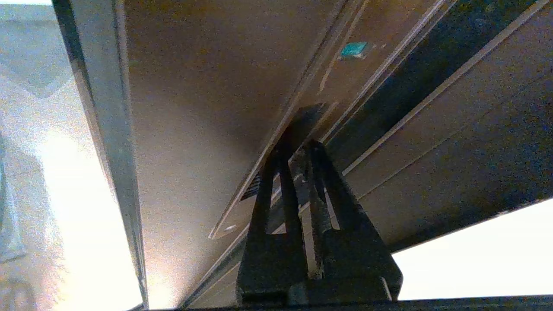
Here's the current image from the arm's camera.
I want to know how far the spot at (429, 100) is from the camera. Give it in cm.
Answer: 10.3
